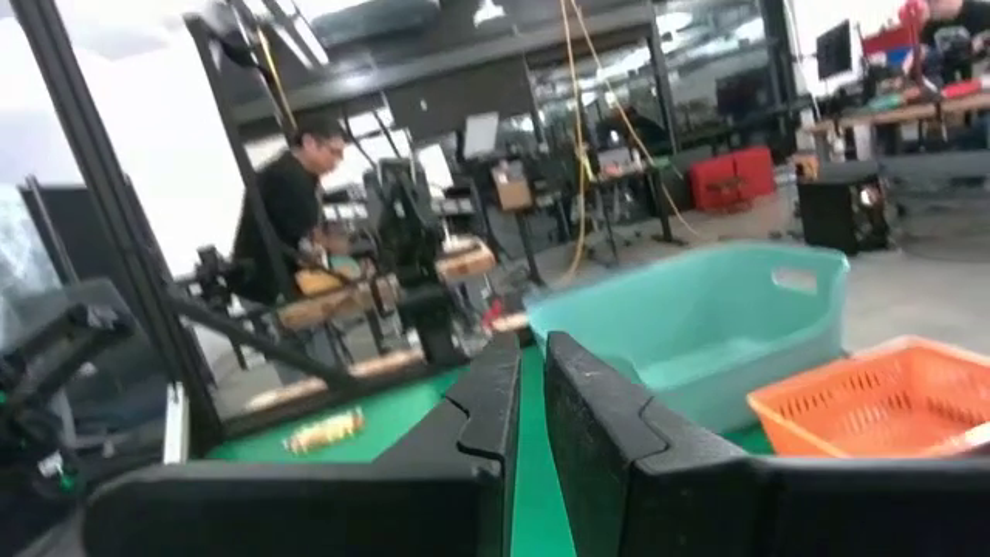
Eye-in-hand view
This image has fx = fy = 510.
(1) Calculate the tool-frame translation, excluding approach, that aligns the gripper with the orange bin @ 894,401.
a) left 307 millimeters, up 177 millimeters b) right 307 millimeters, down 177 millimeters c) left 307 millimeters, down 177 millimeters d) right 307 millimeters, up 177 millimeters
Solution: b) right 307 millimeters, down 177 millimeters
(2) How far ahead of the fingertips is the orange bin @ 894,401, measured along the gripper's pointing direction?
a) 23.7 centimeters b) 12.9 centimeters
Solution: a) 23.7 centimeters
